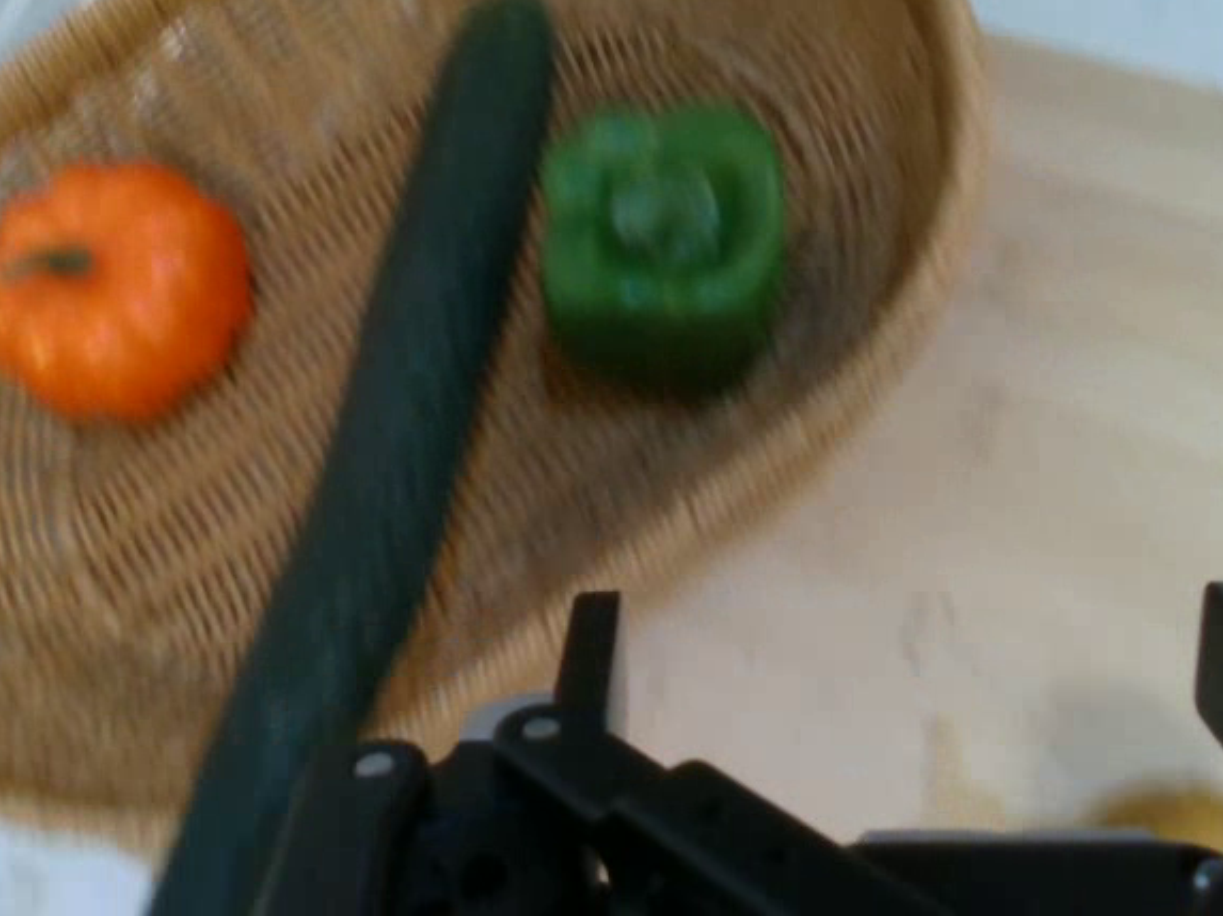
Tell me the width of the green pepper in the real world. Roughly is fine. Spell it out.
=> sixty-two millimetres
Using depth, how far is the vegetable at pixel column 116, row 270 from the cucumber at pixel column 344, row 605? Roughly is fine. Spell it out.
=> one hundred forty-three millimetres
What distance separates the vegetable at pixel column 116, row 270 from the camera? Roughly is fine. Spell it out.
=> three hundred eighty-seven millimetres
